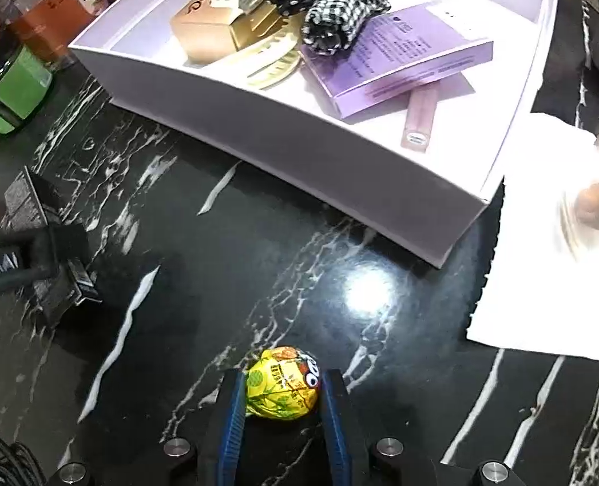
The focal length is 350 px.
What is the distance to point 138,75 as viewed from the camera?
0.141 m

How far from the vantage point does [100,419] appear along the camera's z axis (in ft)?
0.444

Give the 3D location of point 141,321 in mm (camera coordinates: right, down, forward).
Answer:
(-73, 35, 149)

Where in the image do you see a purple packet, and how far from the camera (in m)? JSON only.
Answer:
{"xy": [411, 54], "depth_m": 0.141}

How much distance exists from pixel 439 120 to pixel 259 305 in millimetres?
124

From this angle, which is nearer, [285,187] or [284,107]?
[284,107]

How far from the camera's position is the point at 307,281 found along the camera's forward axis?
0.145m

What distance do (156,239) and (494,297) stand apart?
153mm

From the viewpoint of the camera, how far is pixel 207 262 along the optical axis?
0.154m

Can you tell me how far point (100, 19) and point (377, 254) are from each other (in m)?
0.203

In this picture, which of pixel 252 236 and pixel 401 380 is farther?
pixel 252 236

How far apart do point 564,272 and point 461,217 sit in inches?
3.08

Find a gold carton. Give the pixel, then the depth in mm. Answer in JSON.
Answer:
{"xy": [217, 25], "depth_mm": 154}

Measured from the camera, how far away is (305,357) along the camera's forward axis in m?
0.115

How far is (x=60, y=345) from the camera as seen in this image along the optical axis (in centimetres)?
15.1

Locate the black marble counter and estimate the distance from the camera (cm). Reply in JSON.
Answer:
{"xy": [234, 251], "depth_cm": 15.4}

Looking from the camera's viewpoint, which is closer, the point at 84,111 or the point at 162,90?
the point at 162,90

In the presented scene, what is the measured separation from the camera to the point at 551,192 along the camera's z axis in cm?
14.0

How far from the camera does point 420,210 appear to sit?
0.367 ft

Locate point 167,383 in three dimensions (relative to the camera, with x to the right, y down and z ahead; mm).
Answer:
(-58, 61, 138)

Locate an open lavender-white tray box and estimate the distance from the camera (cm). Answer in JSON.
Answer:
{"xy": [308, 136], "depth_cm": 11.6}

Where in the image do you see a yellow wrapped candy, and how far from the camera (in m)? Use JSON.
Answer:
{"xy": [284, 389], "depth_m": 0.105}

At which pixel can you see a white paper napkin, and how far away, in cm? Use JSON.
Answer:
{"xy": [560, 262], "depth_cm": 12.9}
